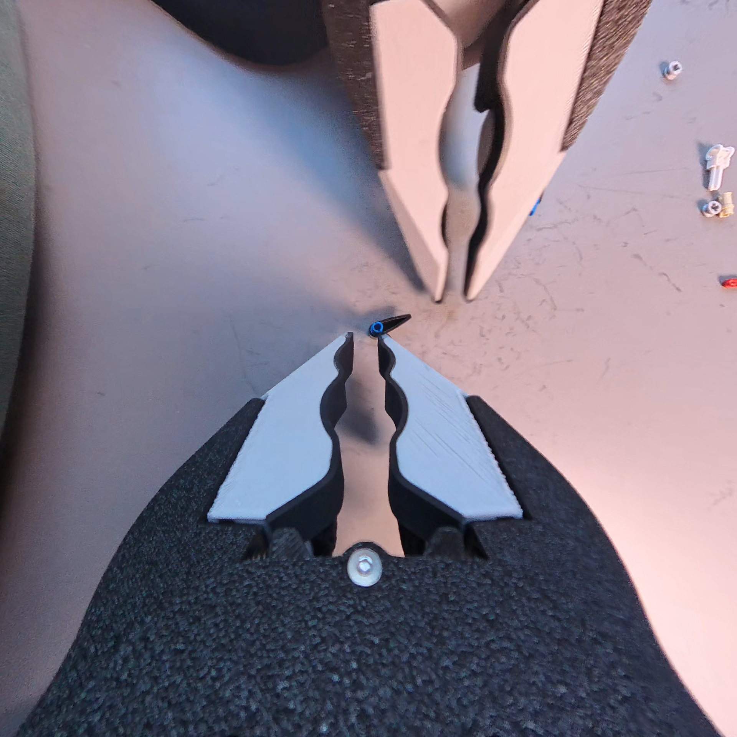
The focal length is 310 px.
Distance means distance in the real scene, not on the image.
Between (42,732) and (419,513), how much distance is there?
0.207ft

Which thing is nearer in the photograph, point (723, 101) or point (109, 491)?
point (109, 491)

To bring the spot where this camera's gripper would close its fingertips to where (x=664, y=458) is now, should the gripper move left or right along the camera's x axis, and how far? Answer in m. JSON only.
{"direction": "right", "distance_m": 0.157}

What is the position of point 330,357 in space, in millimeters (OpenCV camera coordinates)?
(-14, -4, 115)

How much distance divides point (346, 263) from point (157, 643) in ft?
0.504

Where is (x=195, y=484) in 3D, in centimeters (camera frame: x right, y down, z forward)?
(-3.9, 2.6, 6.9)

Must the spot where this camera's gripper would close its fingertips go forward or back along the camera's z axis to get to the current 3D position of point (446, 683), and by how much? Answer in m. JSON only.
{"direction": "back", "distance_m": 0.112}

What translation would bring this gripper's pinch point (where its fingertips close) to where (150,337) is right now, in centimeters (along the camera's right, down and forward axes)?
(-11.0, -0.1, 0.3)

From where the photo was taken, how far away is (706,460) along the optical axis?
165 mm

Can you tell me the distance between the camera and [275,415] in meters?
0.089

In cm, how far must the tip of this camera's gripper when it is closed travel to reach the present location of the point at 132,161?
15.4

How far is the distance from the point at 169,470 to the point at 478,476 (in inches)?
5.88

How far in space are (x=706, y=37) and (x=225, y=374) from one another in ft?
1.104

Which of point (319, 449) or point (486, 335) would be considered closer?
point (319, 449)

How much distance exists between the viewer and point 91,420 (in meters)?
0.151

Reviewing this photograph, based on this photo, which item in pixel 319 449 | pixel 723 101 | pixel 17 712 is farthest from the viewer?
pixel 723 101

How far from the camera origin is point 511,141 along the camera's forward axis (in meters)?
0.106

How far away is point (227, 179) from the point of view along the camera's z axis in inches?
6.41

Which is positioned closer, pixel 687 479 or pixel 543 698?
pixel 543 698

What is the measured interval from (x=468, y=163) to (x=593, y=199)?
0.239 ft

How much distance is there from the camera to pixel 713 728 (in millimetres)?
40

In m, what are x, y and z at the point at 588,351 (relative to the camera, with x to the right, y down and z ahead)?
(0.118, -0.009, 0.166)

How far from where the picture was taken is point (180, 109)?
164 mm

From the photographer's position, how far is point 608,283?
16.9 cm

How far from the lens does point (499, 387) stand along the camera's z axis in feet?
0.534

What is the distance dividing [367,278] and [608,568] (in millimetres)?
143

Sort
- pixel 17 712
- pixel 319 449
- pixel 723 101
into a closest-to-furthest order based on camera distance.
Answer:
pixel 319 449 < pixel 17 712 < pixel 723 101
